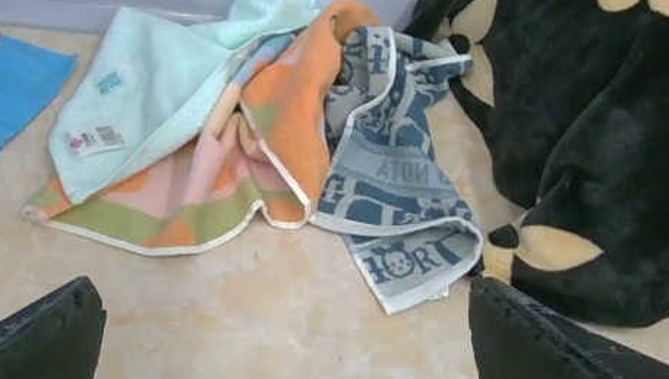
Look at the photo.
At what distance from the camera does pixel (631, 89) appear? Roughly is fine. -> ~50 centimetres
For this image, is the camera closer to pixel (141, 250) or not, when compared with the grey-blue patterned towel? (Y/N) -> Y
Given pixel (463, 13) and the orange towel near (274, 103), return the one farther from the camera. -> pixel (463, 13)
Give a pixel on a mint green towel, and its distance along the optical axis in centimetres. -> (157, 81), 54 centimetres
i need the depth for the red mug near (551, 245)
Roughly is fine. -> not visible
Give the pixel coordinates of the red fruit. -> not in this picture
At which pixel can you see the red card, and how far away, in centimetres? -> red card not visible
